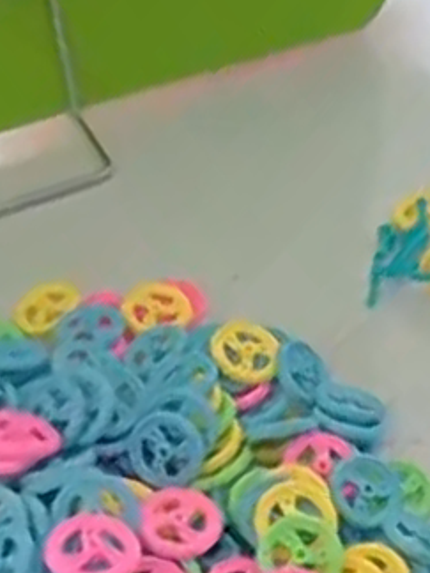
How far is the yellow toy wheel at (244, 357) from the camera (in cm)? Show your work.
Edges: (209, 349), (279, 349)
Actual size ≈ 2.9 cm
Size in the image = 279 − 209 = 70 px
Focal length ≈ 1050 px
Distance = focal length × actual size ÷ size in the image = 1050 × 2.9 ÷ 70 = 43.5 cm
